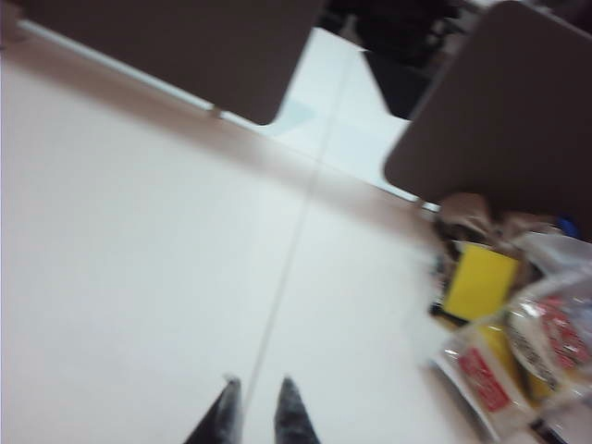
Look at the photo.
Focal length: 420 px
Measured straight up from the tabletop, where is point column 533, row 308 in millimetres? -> Relative to the tabletop, the height of point column 533, row 308 is 108 mm.
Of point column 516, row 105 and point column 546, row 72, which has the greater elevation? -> The one that's higher is point column 546, row 72.
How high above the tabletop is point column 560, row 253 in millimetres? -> Point column 560, row 253 is 137 mm above the tabletop.
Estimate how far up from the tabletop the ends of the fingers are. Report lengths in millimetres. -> To bring its tips level with the tabletop, the hand must descend 298 mm.
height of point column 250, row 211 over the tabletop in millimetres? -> Relative to the tabletop, the height of point column 250, row 211 is 0 mm.
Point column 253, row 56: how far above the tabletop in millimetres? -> Measured up from the tabletop, point column 253, row 56 is at 130 mm.
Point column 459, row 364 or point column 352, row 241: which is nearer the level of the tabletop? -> The one that's lower is point column 352, row 241.
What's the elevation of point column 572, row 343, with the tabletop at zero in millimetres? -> Point column 572, row 343 is 96 mm above the tabletop.
